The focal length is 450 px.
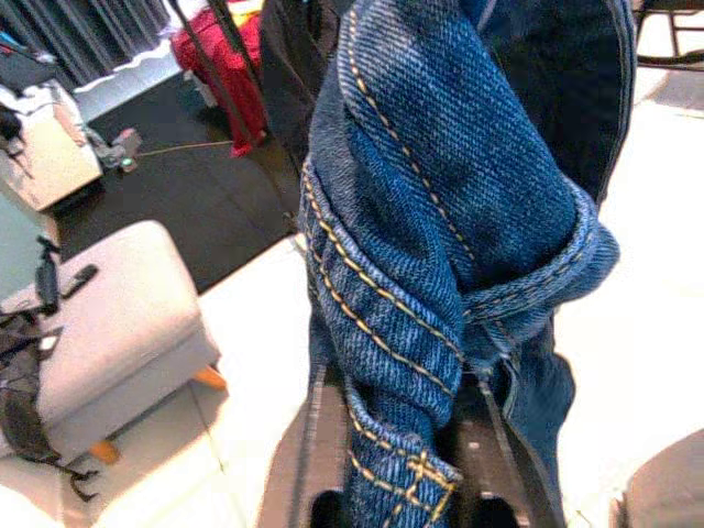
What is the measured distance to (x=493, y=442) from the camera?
0.224 ft

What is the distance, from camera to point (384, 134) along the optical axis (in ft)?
0.24

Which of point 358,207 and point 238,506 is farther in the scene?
point 238,506

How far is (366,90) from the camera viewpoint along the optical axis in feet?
0.23

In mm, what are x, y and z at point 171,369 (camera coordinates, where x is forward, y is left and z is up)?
(1071, 442, -253)

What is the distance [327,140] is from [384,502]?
0.196ft

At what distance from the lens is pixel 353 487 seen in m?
0.06

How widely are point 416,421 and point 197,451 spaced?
4.072 ft

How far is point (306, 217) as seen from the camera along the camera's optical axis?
3.24 inches

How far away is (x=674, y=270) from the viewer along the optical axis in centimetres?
109.5

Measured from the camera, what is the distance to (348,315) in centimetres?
7.1

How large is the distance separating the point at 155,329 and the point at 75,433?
11.88 inches

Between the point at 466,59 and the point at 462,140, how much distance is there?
0.01 meters

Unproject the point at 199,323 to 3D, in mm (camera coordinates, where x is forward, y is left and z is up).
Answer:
(1075, 374, -146)

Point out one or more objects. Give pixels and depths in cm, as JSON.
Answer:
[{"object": "beige ottoman", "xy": [99, 331], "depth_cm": 102.1}]

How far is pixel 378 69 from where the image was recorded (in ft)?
0.23

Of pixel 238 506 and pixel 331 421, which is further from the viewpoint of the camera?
pixel 238 506
